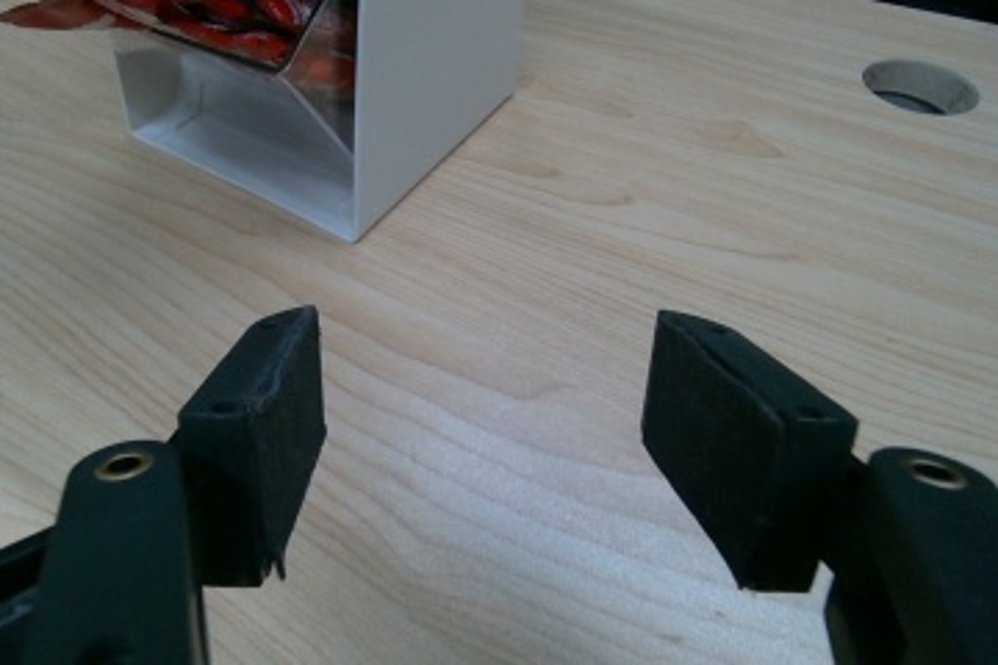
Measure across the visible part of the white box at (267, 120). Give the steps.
Actual size ≈ 16.4 cm
Edges: (128, 120), (480, 120)
Apparent size = 480 - 128 = 352 px
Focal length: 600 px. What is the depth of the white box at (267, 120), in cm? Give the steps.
Distance = focal length · actual size / apparent size = 600 · 16.4 / 352 = 28.0 cm
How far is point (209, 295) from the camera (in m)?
0.222
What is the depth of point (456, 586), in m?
0.158
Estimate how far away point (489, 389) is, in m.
0.194
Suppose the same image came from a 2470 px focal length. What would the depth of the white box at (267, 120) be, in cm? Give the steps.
Distance = focal length · actual size / apparent size = 2470 · 16.4 / 352 = 115.1 cm
